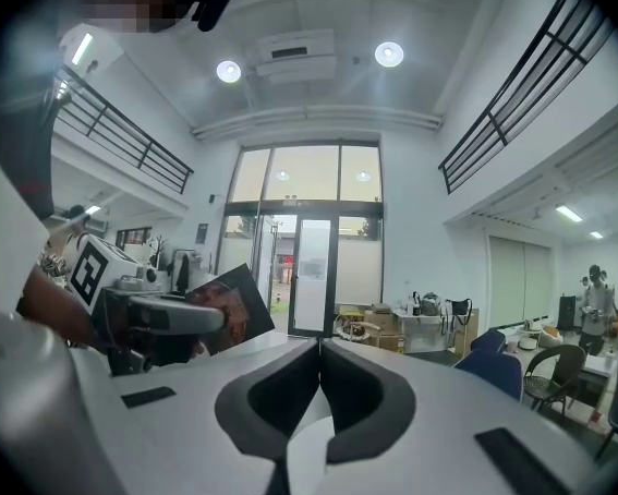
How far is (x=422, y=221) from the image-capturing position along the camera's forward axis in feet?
9.76

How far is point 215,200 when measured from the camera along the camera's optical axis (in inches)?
142.27

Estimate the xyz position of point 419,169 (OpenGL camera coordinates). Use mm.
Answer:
(2520, 1847, -3185)

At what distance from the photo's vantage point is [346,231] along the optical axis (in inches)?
137.05

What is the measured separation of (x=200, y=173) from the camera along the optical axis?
3.94 metres

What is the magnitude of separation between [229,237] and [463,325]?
16.107 feet

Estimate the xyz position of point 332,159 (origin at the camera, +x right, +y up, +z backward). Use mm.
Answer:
(575, 2191, -3827)

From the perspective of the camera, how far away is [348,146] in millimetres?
3880

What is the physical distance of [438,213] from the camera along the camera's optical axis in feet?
9.64

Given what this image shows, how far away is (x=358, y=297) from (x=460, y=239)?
2597 millimetres

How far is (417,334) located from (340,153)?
4394mm

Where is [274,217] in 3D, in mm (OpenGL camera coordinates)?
(-841, 724, -3924)

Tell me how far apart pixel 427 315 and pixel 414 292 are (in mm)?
405

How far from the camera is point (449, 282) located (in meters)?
2.65

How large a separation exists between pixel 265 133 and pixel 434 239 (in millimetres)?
4770

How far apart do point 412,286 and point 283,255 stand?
2.88 metres

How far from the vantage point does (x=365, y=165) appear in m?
3.72

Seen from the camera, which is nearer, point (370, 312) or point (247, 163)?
point (370, 312)

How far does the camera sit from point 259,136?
3.97 metres
